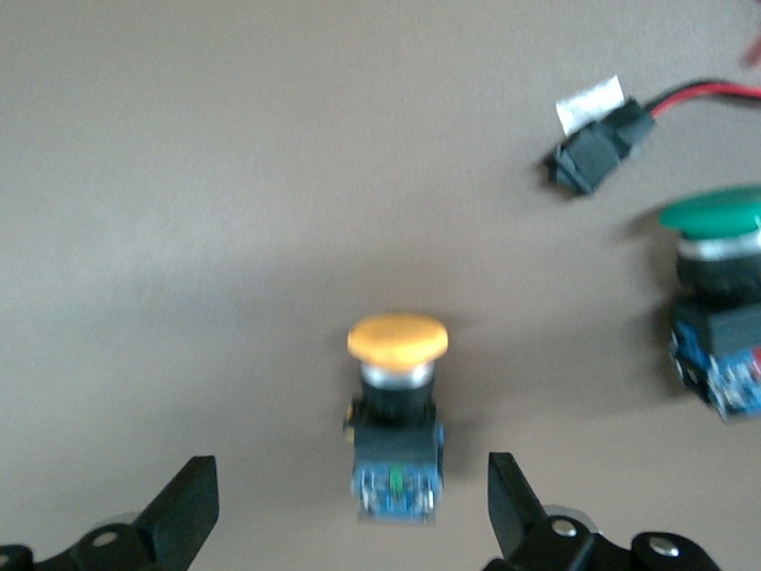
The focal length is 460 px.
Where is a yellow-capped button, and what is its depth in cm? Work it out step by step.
Location: (395, 342)
Edges: (347, 342), (447, 342)
Apparent span = 447 - 347 = 100 px
Physical span: about 3.9 cm
Depth = focal length * physical span / apparent span = 460 * 3.9 / 100 = 17.9 cm
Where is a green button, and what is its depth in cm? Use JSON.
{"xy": [728, 213], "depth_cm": 15.3}
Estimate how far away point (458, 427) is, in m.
0.20
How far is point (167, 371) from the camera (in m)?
0.21
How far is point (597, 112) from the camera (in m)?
0.17
